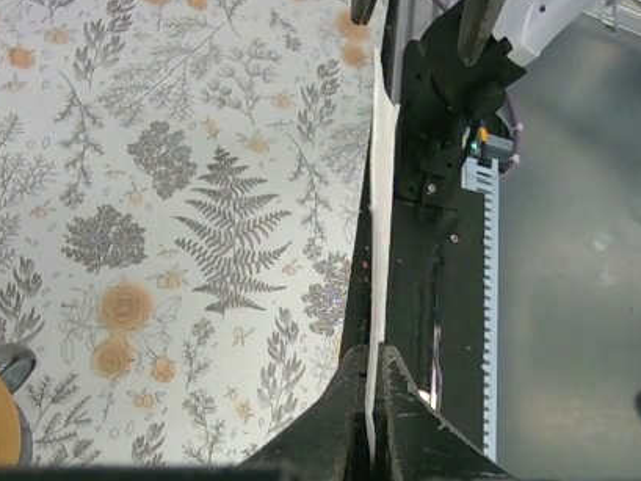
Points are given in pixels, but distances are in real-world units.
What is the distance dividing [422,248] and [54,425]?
344mm

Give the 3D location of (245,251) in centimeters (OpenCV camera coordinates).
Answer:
(-6.4, 1.0, 54.2)

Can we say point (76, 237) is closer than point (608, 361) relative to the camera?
Yes

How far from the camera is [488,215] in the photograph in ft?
2.057

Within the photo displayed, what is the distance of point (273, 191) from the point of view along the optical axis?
572 millimetres

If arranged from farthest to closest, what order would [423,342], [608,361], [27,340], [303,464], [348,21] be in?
1. [348,21]
2. [608,361]
3. [423,342]
4. [27,340]
5. [303,464]

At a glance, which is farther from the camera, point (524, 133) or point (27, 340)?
point (524, 133)

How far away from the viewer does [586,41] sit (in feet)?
2.576

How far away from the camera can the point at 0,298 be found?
47.4cm

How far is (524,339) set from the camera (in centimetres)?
58.0

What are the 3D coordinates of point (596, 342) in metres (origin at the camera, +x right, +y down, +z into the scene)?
(0.284, 0.104, 0.602)

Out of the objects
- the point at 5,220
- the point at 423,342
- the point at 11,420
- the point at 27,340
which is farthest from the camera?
the point at 423,342

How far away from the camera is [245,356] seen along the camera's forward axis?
0.505 m

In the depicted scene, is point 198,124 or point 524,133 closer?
point 198,124

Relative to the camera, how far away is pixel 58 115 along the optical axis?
545 millimetres

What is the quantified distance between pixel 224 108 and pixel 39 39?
164 mm

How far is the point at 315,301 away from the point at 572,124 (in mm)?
401

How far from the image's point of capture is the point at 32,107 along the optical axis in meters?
0.541

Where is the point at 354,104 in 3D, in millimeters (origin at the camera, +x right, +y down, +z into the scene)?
(37, -138, 638)

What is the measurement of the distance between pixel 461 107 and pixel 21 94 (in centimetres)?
37.6

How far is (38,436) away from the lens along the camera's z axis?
444 mm

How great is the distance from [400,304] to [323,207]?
115 mm

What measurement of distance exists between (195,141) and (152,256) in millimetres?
117
